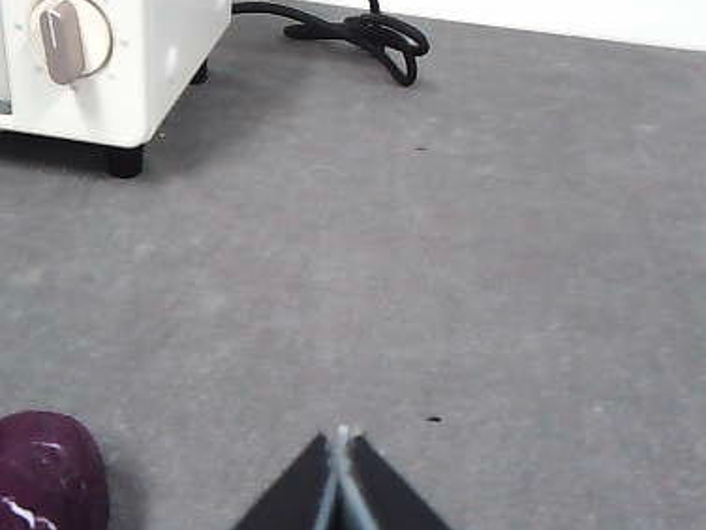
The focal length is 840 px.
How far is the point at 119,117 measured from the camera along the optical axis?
1.314 ft

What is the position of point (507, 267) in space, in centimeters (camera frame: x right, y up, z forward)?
(7.6, -0.1, 41.5)

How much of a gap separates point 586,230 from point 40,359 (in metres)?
0.288

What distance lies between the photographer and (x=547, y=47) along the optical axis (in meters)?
0.733

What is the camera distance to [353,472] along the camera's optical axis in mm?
112

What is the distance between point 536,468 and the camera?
300 millimetres

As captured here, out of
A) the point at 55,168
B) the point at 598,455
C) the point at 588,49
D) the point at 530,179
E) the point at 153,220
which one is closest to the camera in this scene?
the point at 598,455

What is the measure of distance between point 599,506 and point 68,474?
0.576ft

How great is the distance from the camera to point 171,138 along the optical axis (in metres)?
0.488

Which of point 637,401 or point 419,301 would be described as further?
point 419,301

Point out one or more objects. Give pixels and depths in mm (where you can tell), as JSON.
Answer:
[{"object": "dark purple long vegetable", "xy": [14, 521], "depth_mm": 202}, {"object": "black cord", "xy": [365, 27]}]

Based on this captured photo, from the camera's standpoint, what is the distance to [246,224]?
0.418m

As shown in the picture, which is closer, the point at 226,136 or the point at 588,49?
the point at 226,136

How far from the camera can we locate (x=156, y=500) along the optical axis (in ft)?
0.872

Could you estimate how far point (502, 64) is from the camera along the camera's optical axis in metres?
0.677

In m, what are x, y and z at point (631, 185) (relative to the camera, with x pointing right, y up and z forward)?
(0.168, 0.048, 0.514)

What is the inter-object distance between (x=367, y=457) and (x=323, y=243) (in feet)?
0.980

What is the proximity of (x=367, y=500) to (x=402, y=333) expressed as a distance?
0.256 metres
